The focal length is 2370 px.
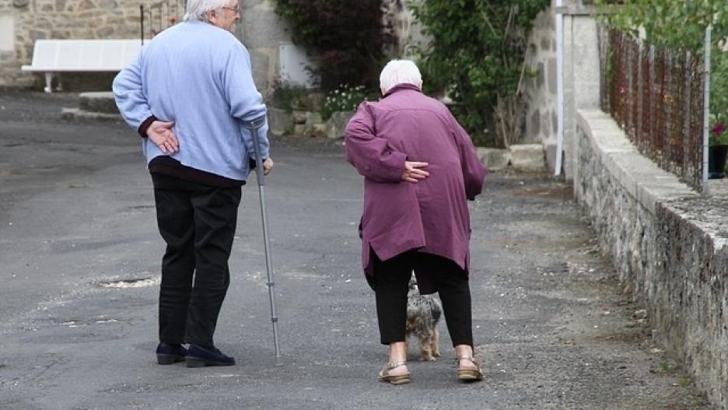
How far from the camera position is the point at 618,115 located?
61.1 ft

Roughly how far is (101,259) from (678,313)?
637cm

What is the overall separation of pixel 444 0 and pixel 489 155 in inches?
92.4

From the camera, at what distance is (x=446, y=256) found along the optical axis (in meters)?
9.95

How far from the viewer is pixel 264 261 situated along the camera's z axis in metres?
15.7

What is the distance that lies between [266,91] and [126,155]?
25.8ft

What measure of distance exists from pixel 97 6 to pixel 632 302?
32.5 meters

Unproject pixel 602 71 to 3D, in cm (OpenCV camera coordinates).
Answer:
(213, -120, 2115)

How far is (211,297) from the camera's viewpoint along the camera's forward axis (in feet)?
35.0

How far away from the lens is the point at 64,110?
35.3 metres

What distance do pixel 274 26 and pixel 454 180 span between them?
81.7ft

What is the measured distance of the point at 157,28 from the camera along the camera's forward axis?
45.0 metres

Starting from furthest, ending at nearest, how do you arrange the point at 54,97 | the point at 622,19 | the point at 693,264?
1. the point at 54,97
2. the point at 622,19
3. the point at 693,264

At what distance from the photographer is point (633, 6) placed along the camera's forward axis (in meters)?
19.8

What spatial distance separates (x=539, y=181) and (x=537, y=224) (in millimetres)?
4663

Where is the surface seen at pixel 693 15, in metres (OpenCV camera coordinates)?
(2.24, -1.29, 16.12)

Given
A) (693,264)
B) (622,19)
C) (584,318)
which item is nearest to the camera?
(693,264)

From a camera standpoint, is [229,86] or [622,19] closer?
[229,86]

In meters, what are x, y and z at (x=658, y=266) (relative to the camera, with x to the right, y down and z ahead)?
(1.41, 0.29, 11.33)

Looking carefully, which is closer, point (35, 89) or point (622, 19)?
point (622, 19)

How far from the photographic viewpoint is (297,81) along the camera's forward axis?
34.5m

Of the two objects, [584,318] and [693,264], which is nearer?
[693,264]

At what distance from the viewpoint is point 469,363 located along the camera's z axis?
9.96 meters
